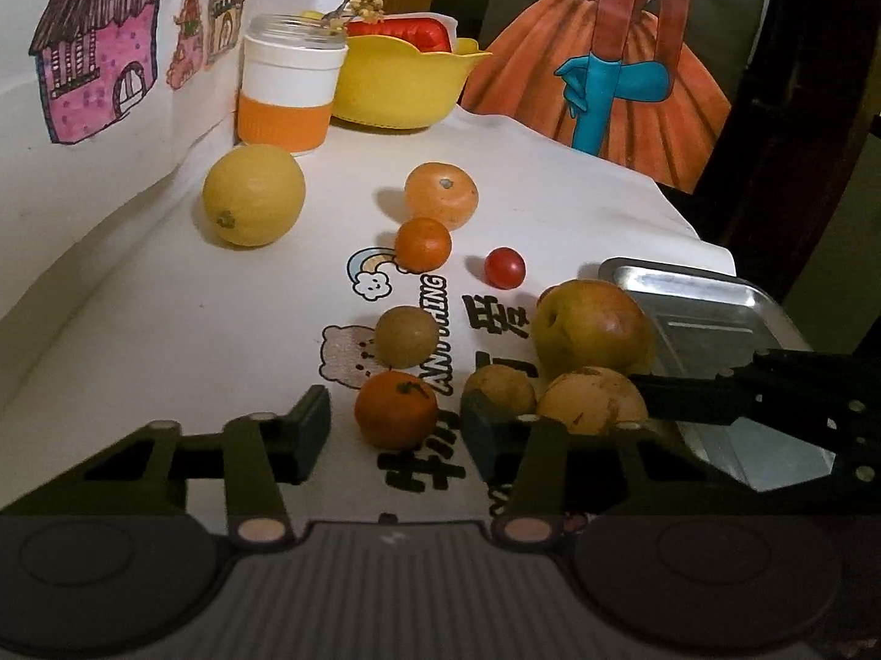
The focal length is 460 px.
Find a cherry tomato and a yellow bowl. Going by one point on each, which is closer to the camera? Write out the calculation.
Cherry tomato: pixel (504, 271), depth ≈ 25.5 cm
Yellow bowl: pixel (392, 86), depth ≈ 38.4 cm
Comparison: 25.5 < 38.4
Closer: cherry tomato
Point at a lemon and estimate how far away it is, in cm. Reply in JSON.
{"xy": [255, 185], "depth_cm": 21.7}
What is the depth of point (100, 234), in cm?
18.9
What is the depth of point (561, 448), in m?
0.086
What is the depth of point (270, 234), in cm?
23.3
